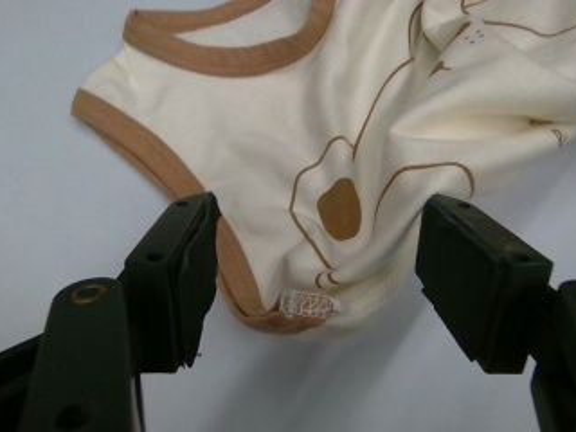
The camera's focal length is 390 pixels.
Can you tell if the garment at pixel column 341, row 108 is closer to the camera than the spot at pixel column 404, row 380? Yes or no? Answer: no
Find the depth of the spot at pixel column 207, row 36. Round it. Answer: approx. 0.19 m
distance camera the spot at pixel column 378, row 297
Round it. Answer: approx. 0.12 m
